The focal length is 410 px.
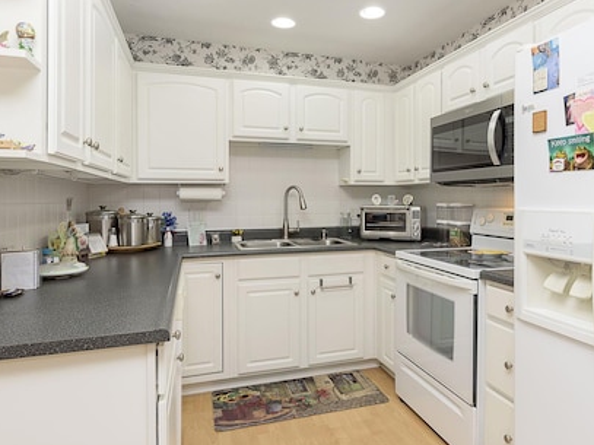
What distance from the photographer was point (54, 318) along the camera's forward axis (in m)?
1.25

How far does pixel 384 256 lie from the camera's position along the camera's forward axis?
106 inches

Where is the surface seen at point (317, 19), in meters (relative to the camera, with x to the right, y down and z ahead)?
(0.14, -1.32, 2.58)

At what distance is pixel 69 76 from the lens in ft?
4.47

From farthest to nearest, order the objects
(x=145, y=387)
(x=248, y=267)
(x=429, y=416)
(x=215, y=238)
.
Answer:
(x=215, y=238) > (x=248, y=267) > (x=429, y=416) > (x=145, y=387)

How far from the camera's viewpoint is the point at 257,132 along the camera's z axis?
9.62ft

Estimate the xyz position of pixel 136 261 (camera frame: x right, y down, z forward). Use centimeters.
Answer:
(-83, 20, 232)

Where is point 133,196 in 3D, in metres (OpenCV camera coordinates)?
(-1.13, -0.20, 3.05)

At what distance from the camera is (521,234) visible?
139cm

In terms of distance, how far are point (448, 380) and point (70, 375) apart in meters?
1.56

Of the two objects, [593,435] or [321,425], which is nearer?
[593,435]

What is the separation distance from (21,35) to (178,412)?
140 centimetres

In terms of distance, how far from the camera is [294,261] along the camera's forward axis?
8.87ft

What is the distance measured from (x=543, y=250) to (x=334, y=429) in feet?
4.79

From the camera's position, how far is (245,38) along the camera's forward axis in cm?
296

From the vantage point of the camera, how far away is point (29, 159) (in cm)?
123

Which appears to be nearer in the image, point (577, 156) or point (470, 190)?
point (577, 156)

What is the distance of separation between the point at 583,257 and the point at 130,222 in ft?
8.01

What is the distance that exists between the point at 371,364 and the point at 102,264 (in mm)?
1826

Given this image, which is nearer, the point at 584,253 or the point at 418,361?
the point at 584,253

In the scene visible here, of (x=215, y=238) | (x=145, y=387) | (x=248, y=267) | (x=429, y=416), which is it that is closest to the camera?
(x=145, y=387)

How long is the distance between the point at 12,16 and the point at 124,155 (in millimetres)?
1375

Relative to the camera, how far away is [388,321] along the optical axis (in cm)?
269
